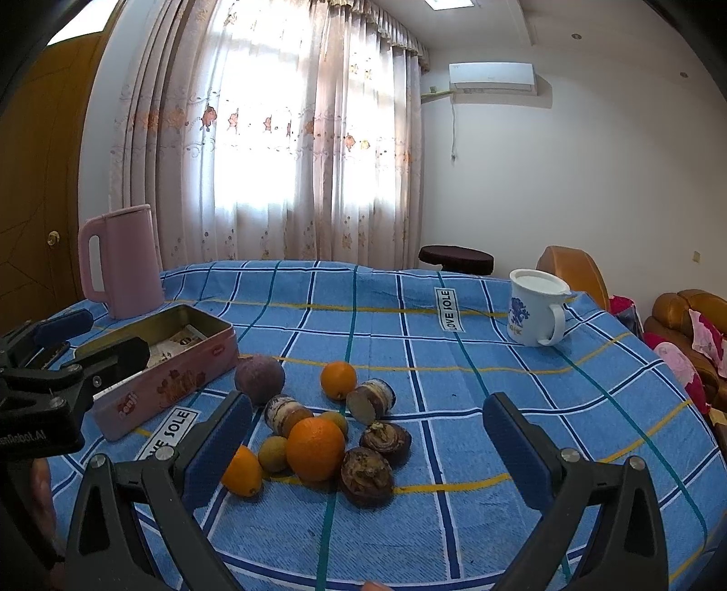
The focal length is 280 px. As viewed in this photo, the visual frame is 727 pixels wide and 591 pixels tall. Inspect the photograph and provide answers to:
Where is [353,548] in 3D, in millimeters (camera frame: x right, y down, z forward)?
(-8, 141, 122)

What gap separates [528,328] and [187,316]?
50.8 centimetres

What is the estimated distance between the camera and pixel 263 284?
49.3 centimetres

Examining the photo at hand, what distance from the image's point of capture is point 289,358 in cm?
32.1

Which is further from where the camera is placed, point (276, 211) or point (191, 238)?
point (276, 211)

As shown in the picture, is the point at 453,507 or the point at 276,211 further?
the point at 276,211

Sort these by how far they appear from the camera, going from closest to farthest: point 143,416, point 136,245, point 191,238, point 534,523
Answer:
point 534,523 < point 143,416 < point 136,245 < point 191,238

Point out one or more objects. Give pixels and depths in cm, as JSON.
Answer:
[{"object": "purple round fruit", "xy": [260, 379], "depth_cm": 22.6}, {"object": "blue checked tablecloth", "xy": [500, 363], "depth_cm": 32.3}]

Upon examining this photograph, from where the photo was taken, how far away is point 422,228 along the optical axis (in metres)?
2.588

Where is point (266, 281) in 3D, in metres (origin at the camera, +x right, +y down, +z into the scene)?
(-0.185, -0.059, 0.495)

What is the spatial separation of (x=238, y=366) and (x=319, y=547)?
0.169 m

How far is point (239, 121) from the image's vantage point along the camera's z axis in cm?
98.1

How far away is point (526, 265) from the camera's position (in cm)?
213.9

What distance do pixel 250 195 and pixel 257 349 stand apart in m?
1.146

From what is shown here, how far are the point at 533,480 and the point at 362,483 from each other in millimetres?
119

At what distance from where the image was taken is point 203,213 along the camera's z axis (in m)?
1.001

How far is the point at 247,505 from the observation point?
0.142m

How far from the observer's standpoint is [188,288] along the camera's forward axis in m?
0.504
